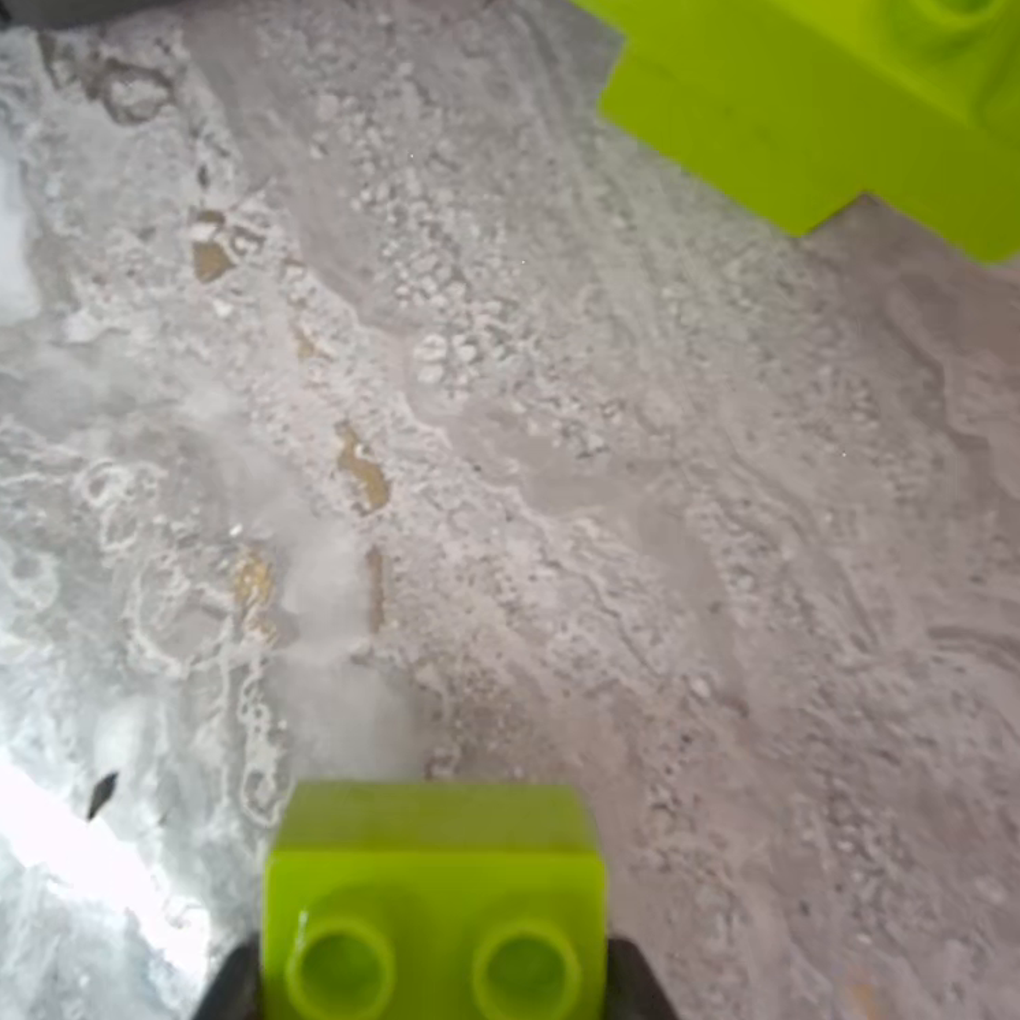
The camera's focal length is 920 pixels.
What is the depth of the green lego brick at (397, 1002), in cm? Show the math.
Actual size ≈ 3.2 cm
Edges: (264, 1001), (600, 1004)
Size in pixels = sqrt((600 - 264)^2 + (1004 - 1001)^2) = 336 px
Depth = focal length * actual size / size in pixels = 920 * 3.2 / 336 = 8.8 cm
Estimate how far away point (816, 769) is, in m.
0.121
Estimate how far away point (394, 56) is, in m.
0.125
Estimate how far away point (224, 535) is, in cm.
12.2
